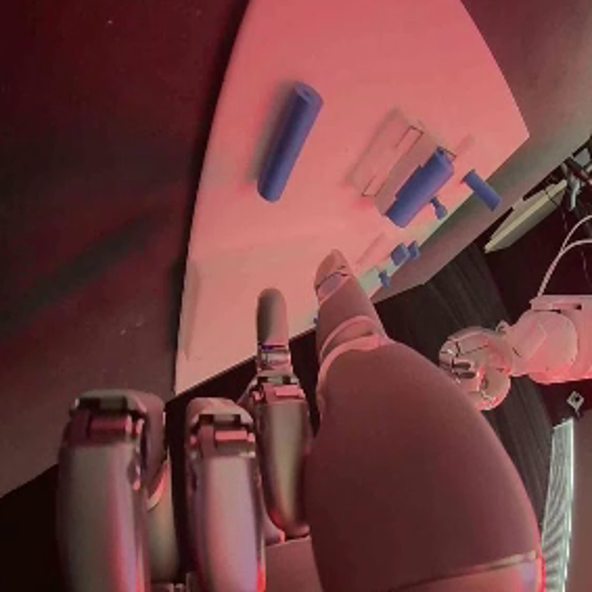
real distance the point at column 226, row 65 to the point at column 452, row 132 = 19.0 cm
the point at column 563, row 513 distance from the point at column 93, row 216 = 276.9 cm
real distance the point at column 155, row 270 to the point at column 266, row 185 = 8.0 cm
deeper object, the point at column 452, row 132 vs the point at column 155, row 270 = the point at column 452, row 132
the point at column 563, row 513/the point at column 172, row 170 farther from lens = the point at column 563, row 513
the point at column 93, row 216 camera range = 11.1 cm
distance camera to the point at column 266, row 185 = 14.0 cm
